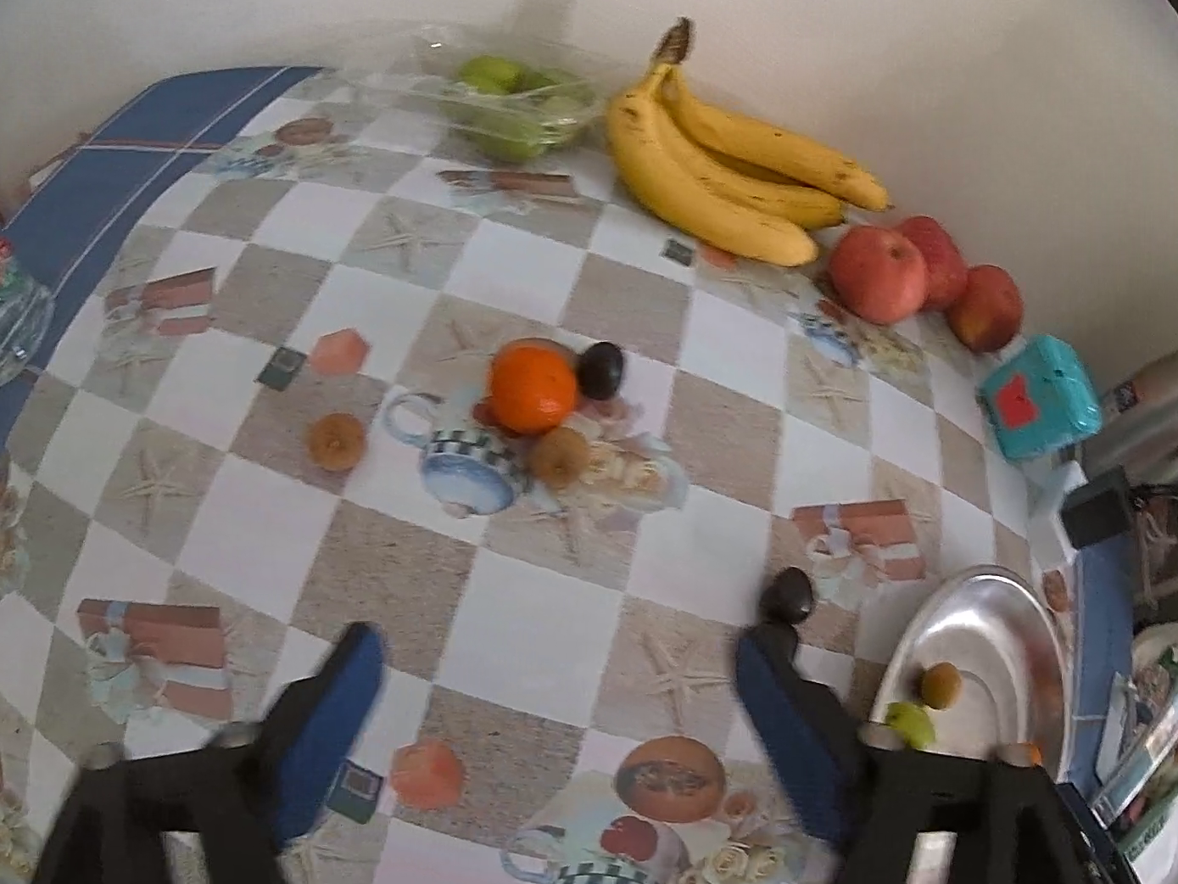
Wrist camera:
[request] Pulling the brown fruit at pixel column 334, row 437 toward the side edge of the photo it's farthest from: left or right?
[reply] right
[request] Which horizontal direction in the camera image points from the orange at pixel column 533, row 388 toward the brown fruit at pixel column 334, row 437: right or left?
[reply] left
